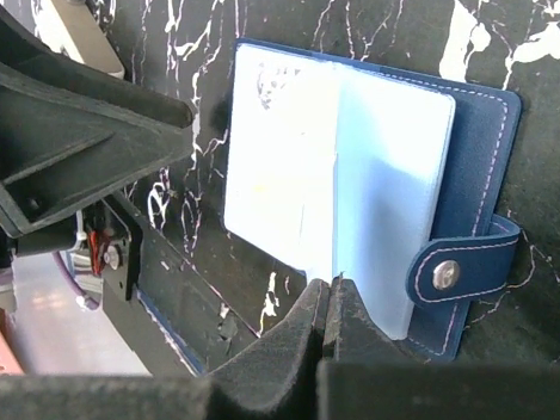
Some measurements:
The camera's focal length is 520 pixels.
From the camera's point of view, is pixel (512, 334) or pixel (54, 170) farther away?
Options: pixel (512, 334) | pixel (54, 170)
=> pixel (54, 170)
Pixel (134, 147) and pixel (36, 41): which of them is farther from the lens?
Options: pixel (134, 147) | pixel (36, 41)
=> pixel (36, 41)
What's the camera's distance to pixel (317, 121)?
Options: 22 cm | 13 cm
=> 22 cm
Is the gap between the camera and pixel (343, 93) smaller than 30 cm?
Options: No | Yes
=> Yes
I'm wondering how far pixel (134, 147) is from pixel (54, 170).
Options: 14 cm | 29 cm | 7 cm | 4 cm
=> 4 cm
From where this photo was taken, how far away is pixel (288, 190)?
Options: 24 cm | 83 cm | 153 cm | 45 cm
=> 24 cm
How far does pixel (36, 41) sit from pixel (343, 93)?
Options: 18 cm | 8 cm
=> 18 cm
